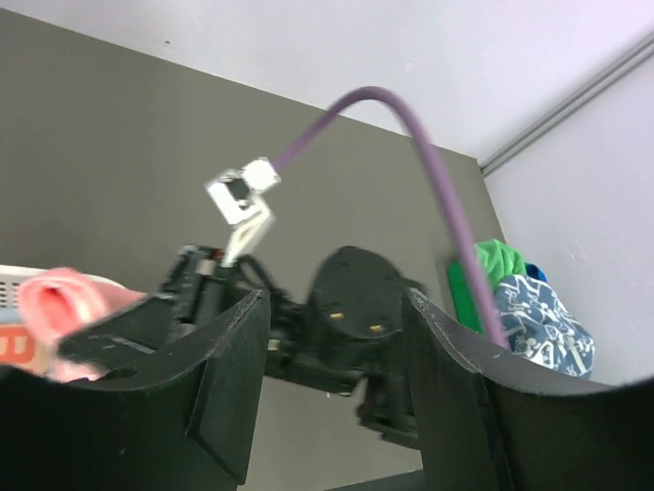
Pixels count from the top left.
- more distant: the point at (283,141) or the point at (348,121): point at (348,121)
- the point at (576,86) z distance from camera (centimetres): 90.4
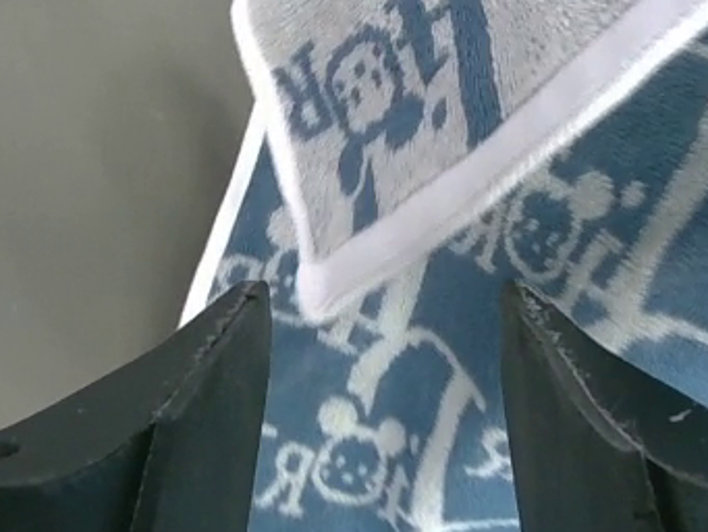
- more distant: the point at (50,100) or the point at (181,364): point at (50,100)
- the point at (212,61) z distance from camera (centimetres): 29.2
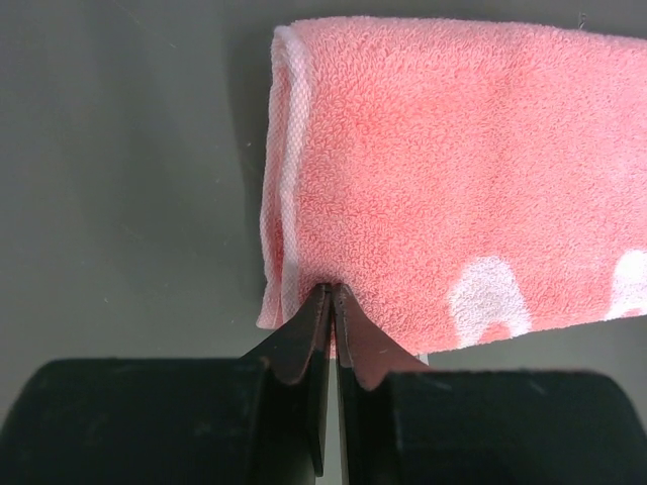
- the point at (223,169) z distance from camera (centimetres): 13.5
